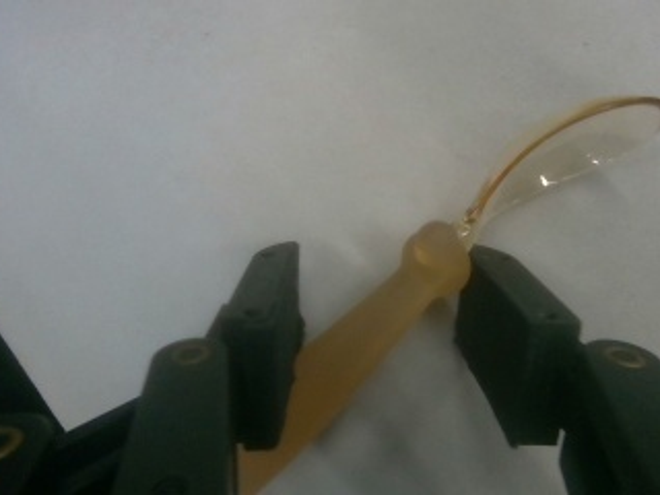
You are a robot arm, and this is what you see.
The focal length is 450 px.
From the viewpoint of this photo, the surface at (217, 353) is seven centimetres away.
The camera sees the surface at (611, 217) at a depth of eleven centimetres.
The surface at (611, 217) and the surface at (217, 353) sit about ten centimetres from each other.
